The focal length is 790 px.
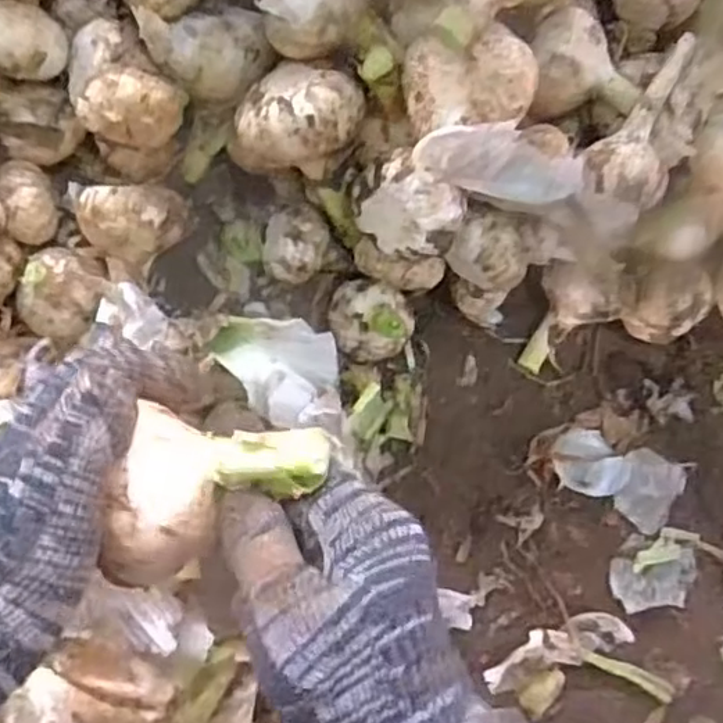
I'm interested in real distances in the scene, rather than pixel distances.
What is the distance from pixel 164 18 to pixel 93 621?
0.30 meters

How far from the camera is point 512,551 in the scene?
1.606 ft

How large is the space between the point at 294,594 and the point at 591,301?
0.891 feet

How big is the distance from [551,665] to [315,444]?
290 millimetres

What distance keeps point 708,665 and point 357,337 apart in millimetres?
302

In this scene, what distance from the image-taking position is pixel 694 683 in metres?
0.51

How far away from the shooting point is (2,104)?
0.40 m

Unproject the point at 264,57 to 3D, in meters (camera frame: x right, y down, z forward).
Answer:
(-0.049, -0.154, 0.392)

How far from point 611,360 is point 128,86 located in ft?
1.08

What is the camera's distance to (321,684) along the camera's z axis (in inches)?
9.76

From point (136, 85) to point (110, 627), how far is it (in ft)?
0.86

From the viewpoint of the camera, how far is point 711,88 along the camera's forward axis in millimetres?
396

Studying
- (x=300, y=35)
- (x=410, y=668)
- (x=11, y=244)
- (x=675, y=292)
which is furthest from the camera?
(x=675, y=292)

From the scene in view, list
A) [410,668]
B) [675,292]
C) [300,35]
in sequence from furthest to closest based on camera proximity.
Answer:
1. [675,292]
2. [300,35]
3. [410,668]

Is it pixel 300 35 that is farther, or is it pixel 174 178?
pixel 174 178

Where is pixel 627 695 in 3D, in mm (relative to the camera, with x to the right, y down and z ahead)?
(164, 206, 506)

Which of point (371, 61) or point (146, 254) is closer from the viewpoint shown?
point (371, 61)

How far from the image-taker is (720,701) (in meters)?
0.51

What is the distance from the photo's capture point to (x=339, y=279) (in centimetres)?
46.8

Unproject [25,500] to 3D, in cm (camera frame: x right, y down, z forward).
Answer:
(-10.5, 4.3, 24.2)

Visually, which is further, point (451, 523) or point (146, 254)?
point (451, 523)

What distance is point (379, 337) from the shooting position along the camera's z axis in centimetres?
44.9

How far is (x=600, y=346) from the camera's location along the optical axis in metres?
0.51
